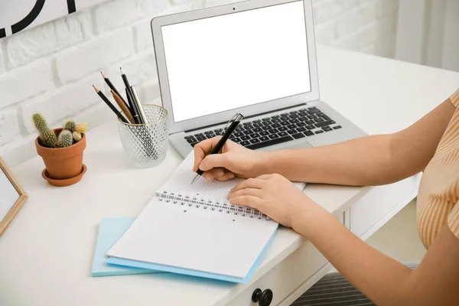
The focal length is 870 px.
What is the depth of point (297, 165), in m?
1.17
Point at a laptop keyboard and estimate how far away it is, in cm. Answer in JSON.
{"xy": [274, 129], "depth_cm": 130.2}
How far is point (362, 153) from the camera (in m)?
1.19
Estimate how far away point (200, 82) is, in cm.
131.4
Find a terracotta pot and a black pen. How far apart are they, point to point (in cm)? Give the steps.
Terracotta pot: pixel (63, 158), depth ≈ 116.8 cm
Black pen: pixel (222, 139), depth ≈ 117.7 cm
Offset in the image plane ≈ 21.7 cm
Depth offset = 117.7 − 116.8 = 0.9 cm
Total distance = √(offset in the image plane² + depth offset²) = √(21.7² + 0.9²) = 21.7 cm
